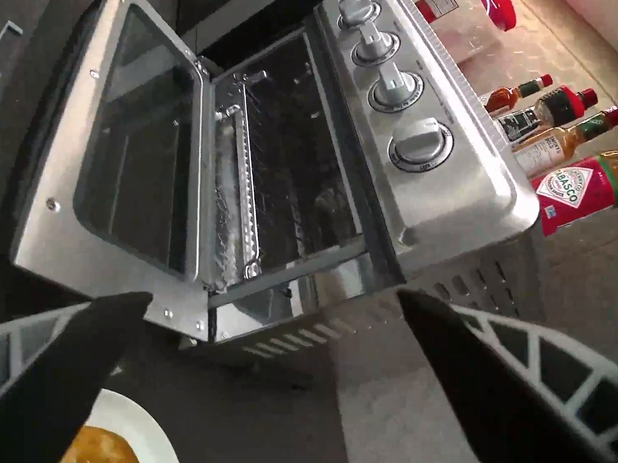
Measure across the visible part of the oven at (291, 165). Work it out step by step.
Actual span ≈ 34.4 cm
Edges: (35, 167), (516, 164)
Apparent span = √((516 − 35)² + (167 − 164)²) = 481 px
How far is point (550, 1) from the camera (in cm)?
74.1
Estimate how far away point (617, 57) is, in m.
0.610
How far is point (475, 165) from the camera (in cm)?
29.0
